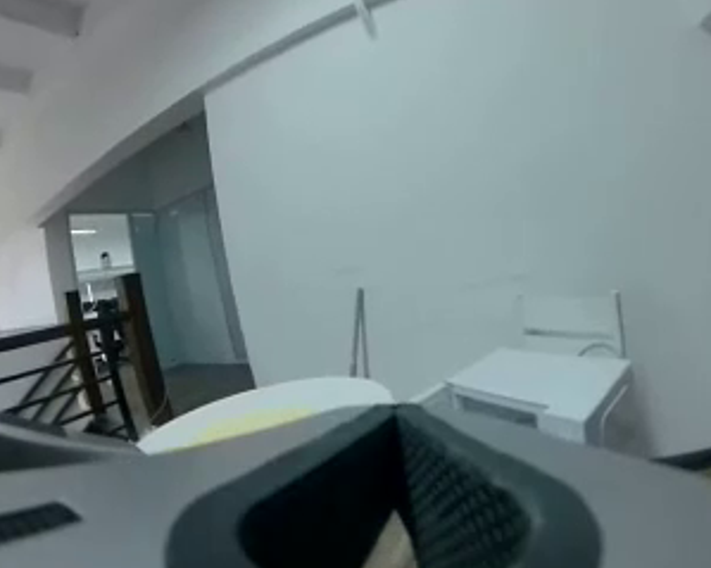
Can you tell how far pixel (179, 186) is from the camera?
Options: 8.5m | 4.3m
4.3m
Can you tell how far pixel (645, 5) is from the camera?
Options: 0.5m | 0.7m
0.7m
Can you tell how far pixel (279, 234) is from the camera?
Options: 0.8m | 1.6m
1.6m
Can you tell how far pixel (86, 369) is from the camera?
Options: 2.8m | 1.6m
2.8m
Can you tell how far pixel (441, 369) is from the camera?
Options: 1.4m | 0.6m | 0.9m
1.4m
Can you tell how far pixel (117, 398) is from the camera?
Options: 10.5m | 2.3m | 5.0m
2.3m
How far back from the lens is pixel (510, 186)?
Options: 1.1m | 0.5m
1.1m
